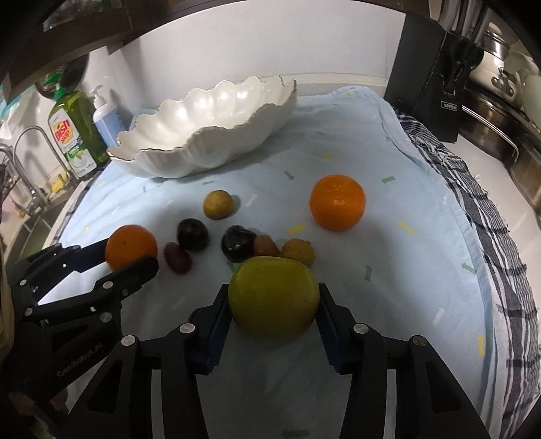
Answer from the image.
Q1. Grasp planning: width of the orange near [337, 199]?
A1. 4.2 centimetres

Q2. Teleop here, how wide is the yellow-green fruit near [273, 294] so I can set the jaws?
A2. 4.3 centimetres

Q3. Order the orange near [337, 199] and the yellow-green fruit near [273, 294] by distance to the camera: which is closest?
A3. the yellow-green fruit

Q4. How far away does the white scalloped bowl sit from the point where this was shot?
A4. 15.1 centimetres

